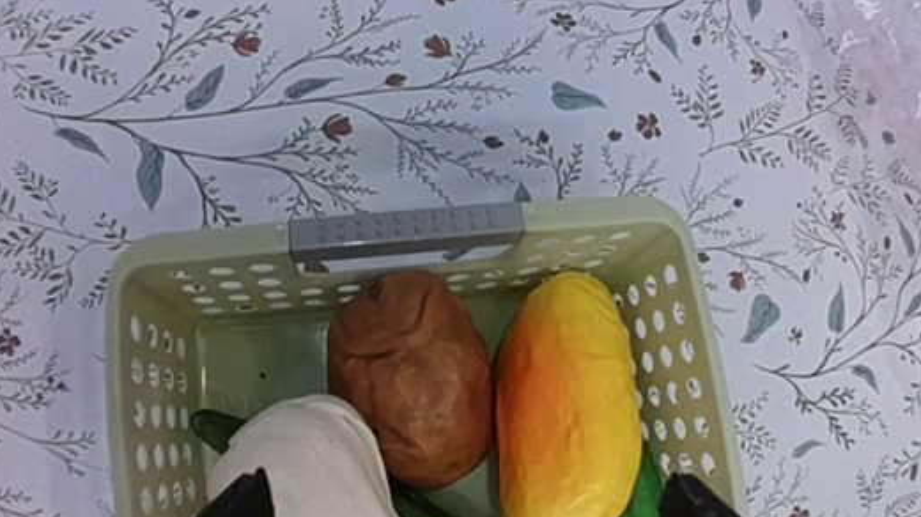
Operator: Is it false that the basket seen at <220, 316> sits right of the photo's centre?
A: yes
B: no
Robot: A
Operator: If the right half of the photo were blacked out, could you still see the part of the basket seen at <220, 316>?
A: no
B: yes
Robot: B
